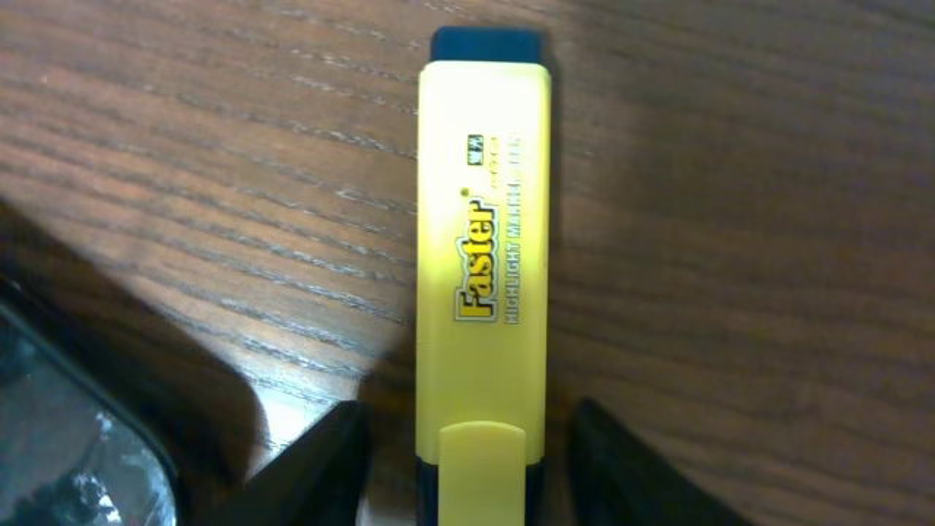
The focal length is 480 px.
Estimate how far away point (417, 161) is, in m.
0.102
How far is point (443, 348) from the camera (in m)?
0.086
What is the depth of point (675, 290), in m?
0.102
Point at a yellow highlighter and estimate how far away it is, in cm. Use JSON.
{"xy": [482, 250], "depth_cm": 8.7}
